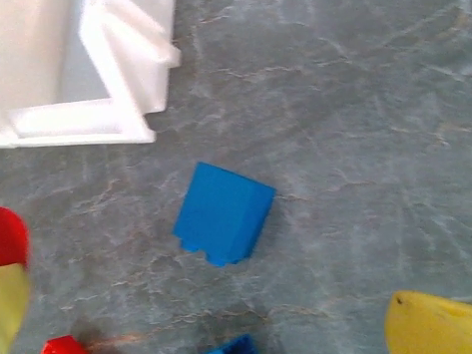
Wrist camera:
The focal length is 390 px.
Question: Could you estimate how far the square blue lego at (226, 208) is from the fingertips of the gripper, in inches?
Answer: 3.5

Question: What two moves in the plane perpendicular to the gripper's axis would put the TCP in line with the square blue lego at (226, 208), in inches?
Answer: right 0.7 / down 1.0

